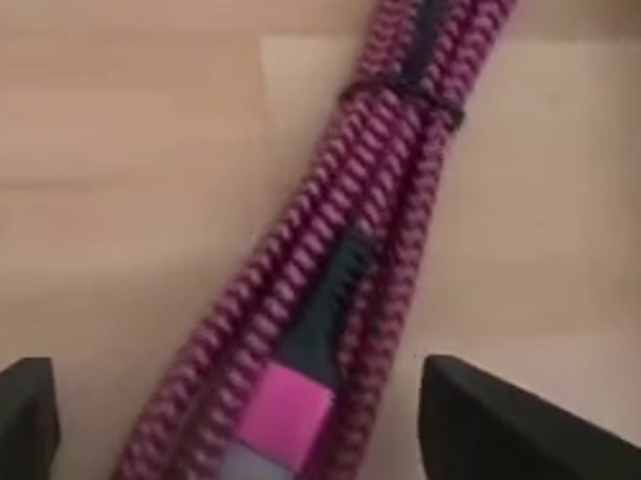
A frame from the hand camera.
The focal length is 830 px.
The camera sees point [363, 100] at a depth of 12.0 cm.
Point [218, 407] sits 10.4 cm from the camera.
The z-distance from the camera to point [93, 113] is 11.6 cm.
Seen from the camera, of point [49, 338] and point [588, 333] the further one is point [588, 333].
